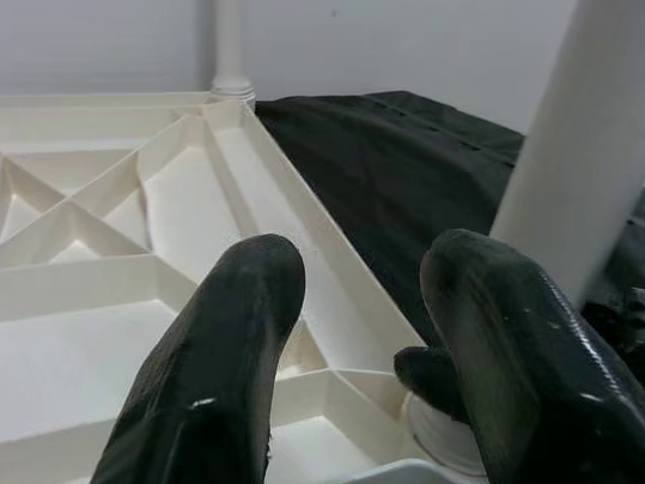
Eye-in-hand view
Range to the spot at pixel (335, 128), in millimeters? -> 543 millimeters
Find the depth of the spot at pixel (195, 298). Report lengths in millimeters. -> 73 millimeters
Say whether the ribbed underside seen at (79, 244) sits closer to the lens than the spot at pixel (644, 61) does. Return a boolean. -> false
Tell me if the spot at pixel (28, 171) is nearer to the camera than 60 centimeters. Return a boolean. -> true
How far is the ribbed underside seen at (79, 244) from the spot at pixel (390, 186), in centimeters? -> 24.8 centimeters
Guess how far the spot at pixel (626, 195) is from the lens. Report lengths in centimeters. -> 15.3 centimeters
